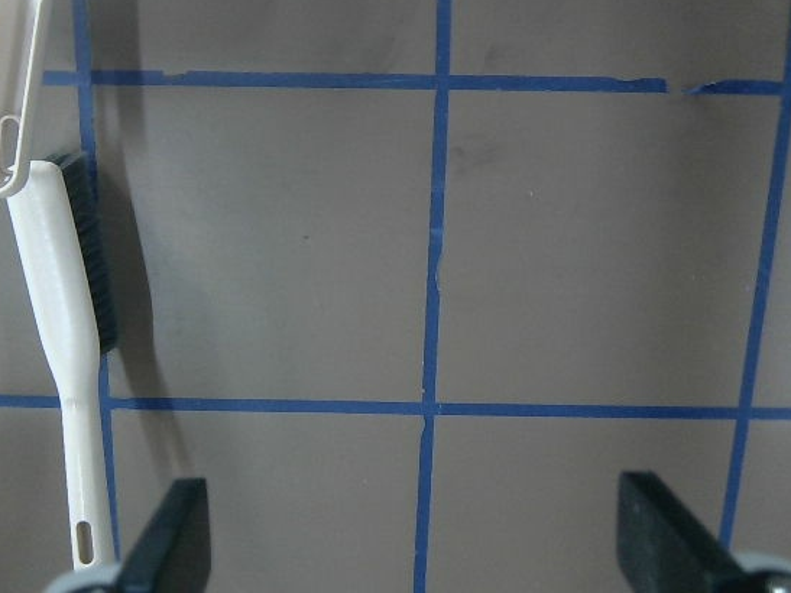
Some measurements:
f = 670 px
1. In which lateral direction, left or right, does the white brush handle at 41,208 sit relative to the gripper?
Left.
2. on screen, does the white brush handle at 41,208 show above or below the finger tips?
Above.
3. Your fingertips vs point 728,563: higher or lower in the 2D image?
Higher.
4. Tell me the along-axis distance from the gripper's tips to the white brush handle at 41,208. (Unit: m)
0.264 m.
